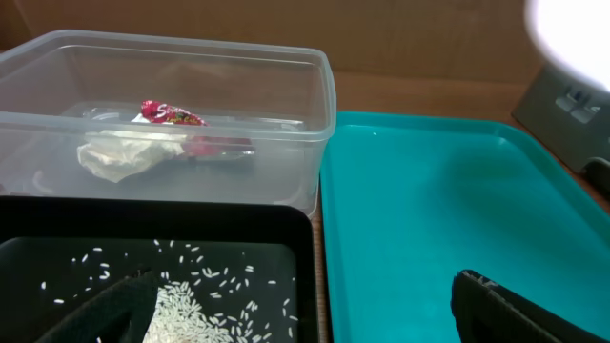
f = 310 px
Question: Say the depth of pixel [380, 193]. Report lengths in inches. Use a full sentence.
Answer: The z-distance from the camera to pixel [380, 193] is 13.3 inches.

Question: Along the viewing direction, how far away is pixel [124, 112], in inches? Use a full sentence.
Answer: The camera sees pixel [124, 112] at a depth of 15.8 inches.

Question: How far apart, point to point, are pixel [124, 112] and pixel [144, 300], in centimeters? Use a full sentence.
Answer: The real-world distance between pixel [124, 112] and pixel [144, 300] is approximately 38.5 centimeters.

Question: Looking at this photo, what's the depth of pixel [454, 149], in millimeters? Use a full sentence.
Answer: Measured from the camera, pixel [454, 149] is 416 millimeters away.

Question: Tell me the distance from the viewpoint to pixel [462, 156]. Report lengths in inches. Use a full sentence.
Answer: Pixel [462, 156] lies at roughly 15.9 inches from the camera.

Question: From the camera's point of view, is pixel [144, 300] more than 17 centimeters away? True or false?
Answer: false

